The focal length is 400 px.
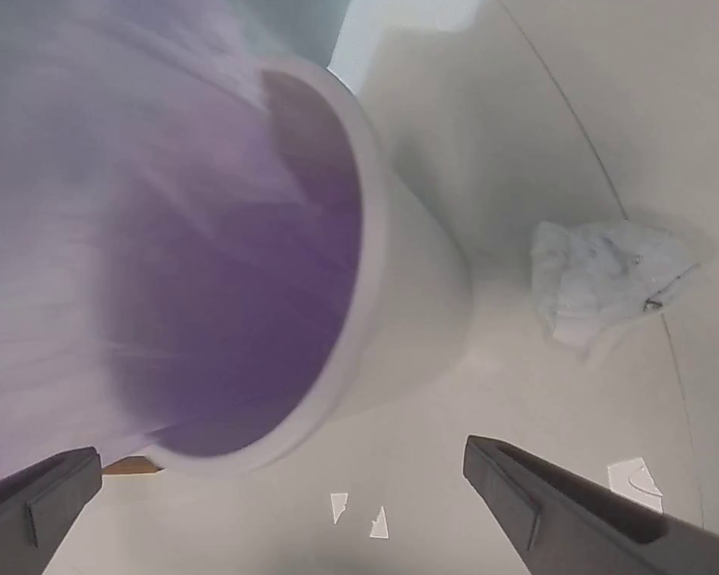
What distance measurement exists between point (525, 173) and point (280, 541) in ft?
1.490

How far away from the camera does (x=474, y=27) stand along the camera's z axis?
37.8 centimetres

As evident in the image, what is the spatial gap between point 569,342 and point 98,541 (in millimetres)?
850

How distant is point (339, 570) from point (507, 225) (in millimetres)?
371

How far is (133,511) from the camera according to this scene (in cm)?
54.1

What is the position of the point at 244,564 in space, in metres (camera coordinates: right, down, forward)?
(-0.129, 0.344, 0.417)

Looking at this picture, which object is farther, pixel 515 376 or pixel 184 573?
pixel 184 573

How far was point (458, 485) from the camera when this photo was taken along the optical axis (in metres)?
0.326

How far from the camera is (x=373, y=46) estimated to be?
43.8cm

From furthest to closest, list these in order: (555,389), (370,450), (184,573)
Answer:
(184,573), (370,450), (555,389)

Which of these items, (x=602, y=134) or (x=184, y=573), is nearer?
(x=602, y=134)

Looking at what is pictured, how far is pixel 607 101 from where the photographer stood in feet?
1.007

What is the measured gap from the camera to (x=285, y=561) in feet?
1.283

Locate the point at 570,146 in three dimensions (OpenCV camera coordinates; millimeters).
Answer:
(189, -120, 322)

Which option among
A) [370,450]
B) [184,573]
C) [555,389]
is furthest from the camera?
[184,573]

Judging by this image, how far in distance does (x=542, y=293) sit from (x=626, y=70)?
0.227m

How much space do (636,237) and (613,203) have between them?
2.10 inches

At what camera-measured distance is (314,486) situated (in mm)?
394

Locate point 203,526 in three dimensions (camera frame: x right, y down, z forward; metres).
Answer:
(-0.197, 0.326, 0.460)

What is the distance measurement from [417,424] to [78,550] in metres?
0.829

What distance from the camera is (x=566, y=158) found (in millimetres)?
323

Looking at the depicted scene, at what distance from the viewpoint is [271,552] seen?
0.403 meters

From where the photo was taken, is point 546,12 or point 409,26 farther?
point 409,26
